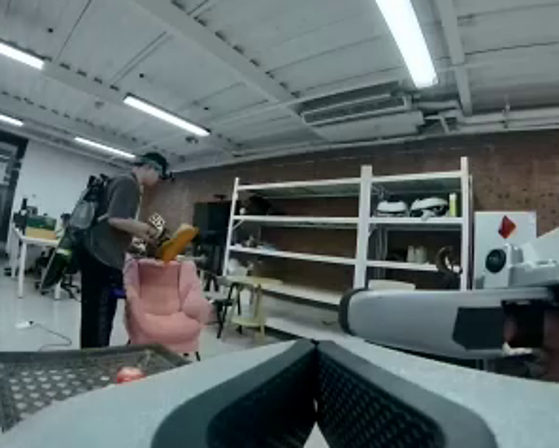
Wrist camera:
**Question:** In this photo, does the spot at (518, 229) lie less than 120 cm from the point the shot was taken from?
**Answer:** No.

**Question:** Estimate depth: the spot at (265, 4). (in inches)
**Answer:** 77.0 in.

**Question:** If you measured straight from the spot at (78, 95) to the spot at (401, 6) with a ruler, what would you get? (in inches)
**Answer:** 185.1 in.

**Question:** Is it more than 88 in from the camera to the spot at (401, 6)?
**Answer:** No.

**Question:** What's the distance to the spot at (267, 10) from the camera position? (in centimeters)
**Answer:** 202.0 cm.

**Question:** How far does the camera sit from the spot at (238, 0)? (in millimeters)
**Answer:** 1937 mm.

